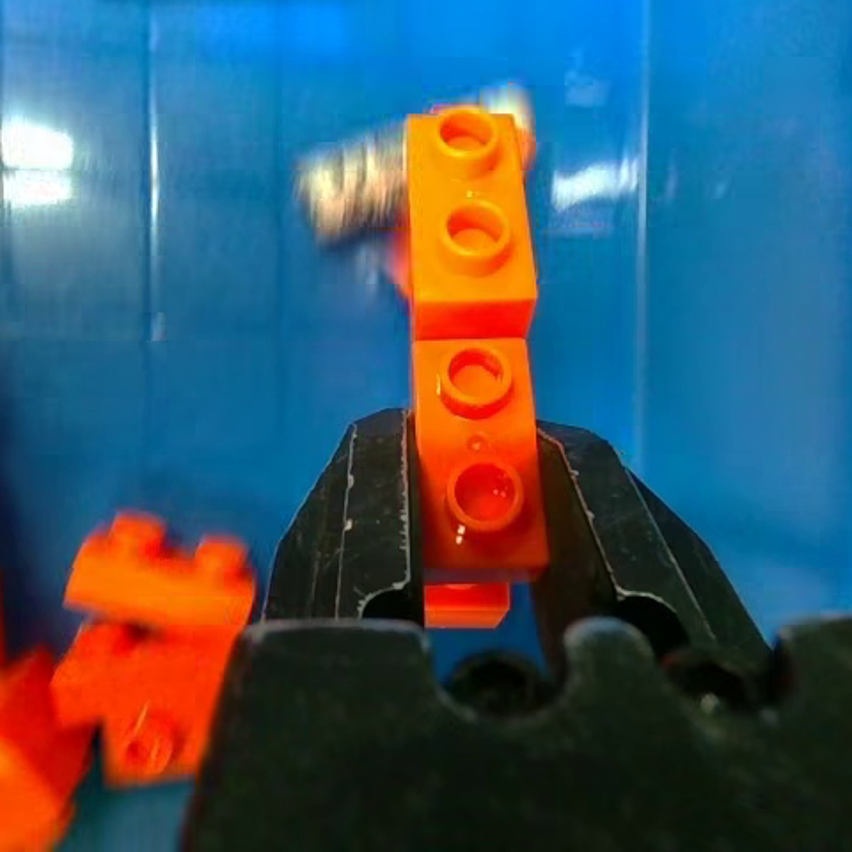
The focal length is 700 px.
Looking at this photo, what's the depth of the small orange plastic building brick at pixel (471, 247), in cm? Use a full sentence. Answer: The small orange plastic building brick at pixel (471, 247) appears at a camera distance of 9.9 cm.
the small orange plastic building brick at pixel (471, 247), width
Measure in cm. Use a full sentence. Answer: A grasp on the small orange plastic building brick at pixel (471, 247) requires a jaw opening of about 1.7 cm.
